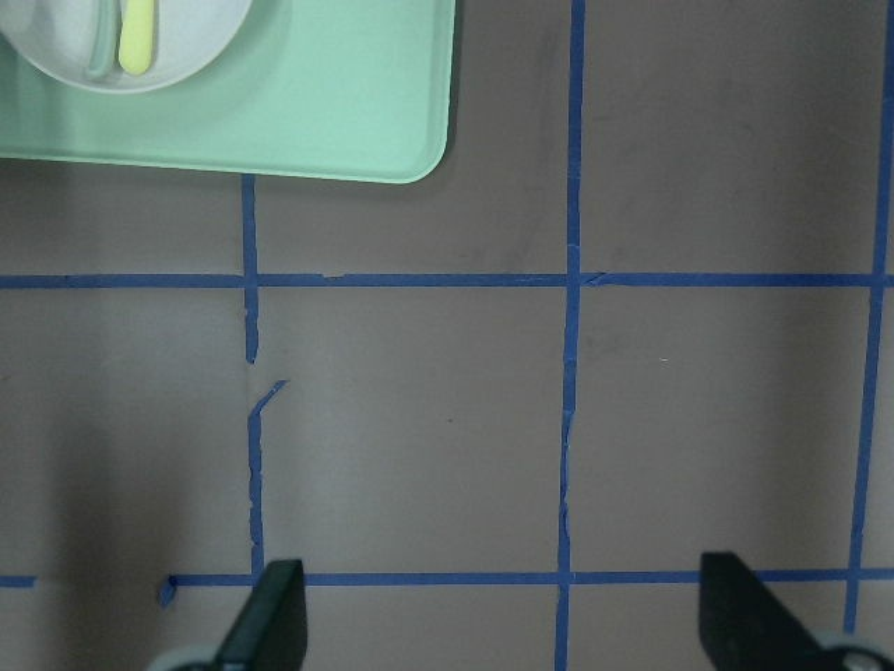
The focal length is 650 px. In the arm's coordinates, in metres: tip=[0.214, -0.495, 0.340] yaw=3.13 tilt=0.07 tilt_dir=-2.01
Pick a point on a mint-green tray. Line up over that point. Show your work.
Mint-green tray: pixel (330, 90)
Going straight down, the gripper lands at: (458, 394)
Gap right in the image ≈ -0.087 m
Gap up in the image ≈ 0.222 m
Image right, in the arm's axes = (cos(yaw), sin(yaw)) = (cos(3.13), sin(3.13)) = (-1.000, 0.012)
Image up, in the arm's axes = (-sin(yaw), cos(yaw)) = (-0.012, -1.000)
Move = gap right × image right + gap up × image up = -0.087 × (-1.000, 0.012) + 0.222 × (-0.012, -1.000) = (0.084, -0.223) m
Target = tip + move = (0.214, -0.495) + (0.084, -0.223) = (0.298, -0.718) m
Distance to move = √(0.084² + (-0.223)²) = 0.238 m
Already lined up (within 0.02 m)? 0.238 ≥ 0.02, so no
